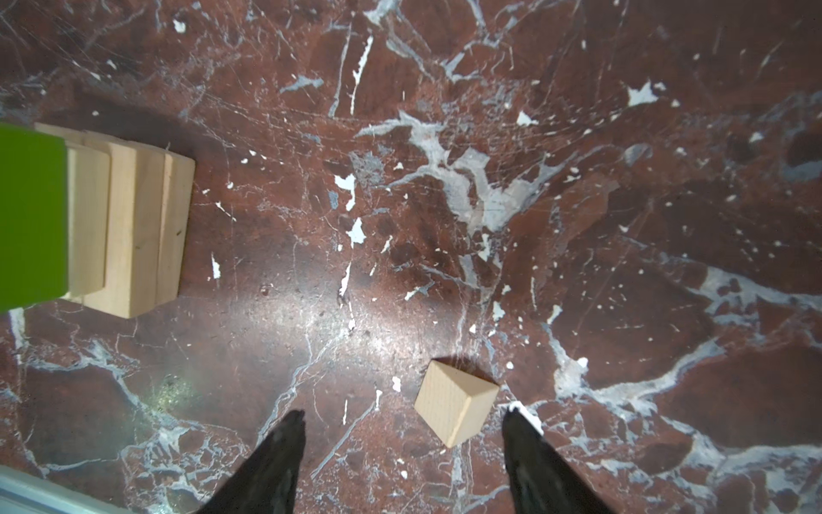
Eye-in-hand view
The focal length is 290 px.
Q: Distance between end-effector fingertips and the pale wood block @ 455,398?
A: roughly 0.060 m
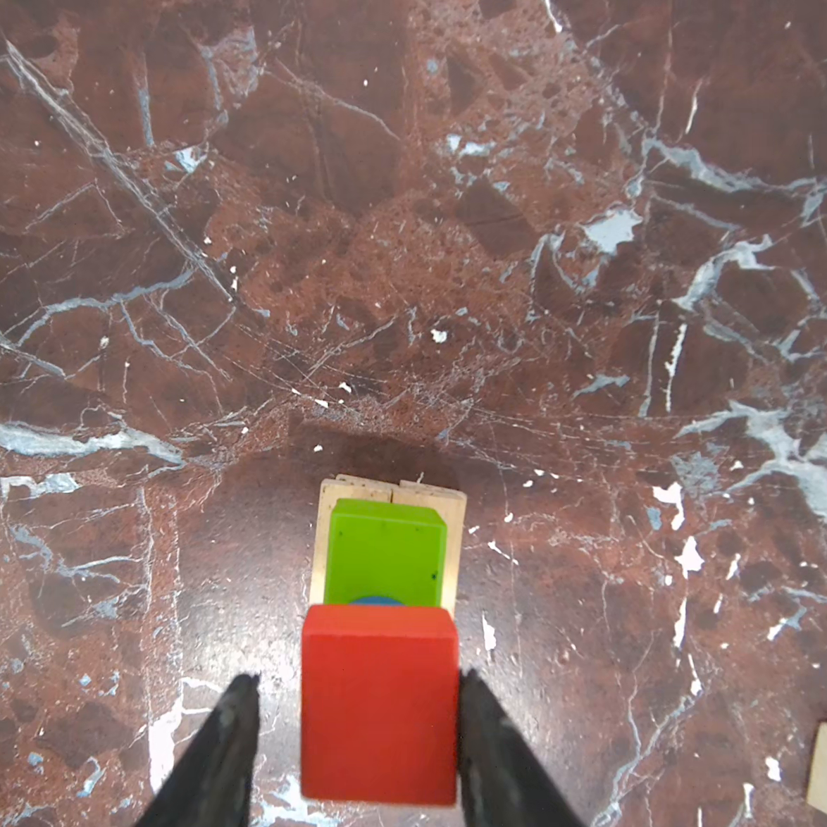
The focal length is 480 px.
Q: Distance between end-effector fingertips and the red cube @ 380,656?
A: roughly 0.014 m
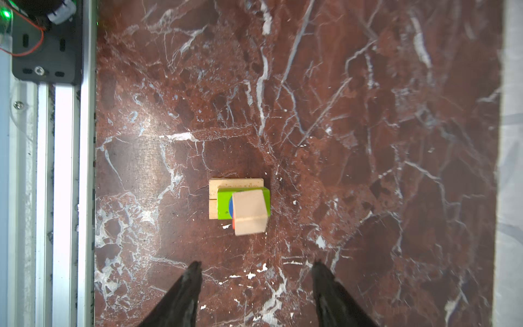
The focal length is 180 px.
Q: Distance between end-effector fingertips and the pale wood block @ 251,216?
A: roughly 0.068 m
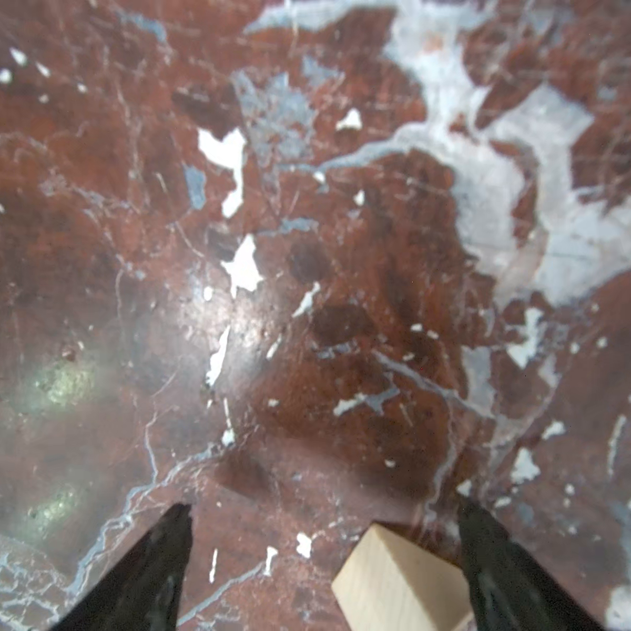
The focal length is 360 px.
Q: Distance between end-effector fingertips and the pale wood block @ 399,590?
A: roughly 0.027 m
